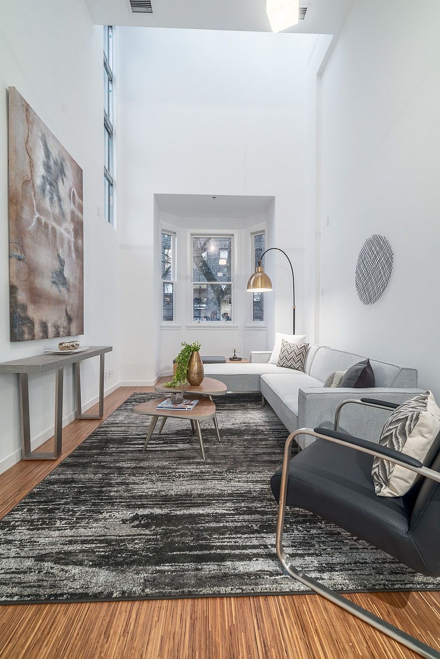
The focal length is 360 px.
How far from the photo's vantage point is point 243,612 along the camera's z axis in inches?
49.6

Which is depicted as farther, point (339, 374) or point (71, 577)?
point (339, 374)

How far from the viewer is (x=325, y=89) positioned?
4820mm

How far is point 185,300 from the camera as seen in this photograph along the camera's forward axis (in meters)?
6.84

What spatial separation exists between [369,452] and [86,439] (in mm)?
2506

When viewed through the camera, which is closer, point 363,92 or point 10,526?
point 10,526

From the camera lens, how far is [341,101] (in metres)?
4.18

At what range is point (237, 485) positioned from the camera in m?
2.21

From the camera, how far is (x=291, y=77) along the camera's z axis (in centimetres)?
567

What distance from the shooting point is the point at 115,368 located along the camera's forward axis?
5.29m

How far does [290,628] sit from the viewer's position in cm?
120

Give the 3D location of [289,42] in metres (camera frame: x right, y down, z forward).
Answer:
(1.08, -4.47, 5.68)

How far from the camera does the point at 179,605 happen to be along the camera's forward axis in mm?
1289

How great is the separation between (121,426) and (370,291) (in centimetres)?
263

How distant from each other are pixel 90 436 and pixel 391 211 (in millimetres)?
3153

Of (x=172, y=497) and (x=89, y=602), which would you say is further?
(x=172, y=497)

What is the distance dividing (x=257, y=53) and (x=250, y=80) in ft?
1.49

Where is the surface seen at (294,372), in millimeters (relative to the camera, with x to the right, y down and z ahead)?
(892, 513, 4367)

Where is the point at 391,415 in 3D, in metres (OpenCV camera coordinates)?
(0.71, 0.36, 1.52)

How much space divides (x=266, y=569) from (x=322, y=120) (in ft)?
17.2

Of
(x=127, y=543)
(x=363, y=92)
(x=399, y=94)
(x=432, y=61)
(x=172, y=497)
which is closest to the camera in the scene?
(x=127, y=543)

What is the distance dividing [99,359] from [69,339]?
715 mm

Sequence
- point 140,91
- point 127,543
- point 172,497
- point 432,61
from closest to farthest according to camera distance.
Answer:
point 127,543, point 172,497, point 432,61, point 140,91
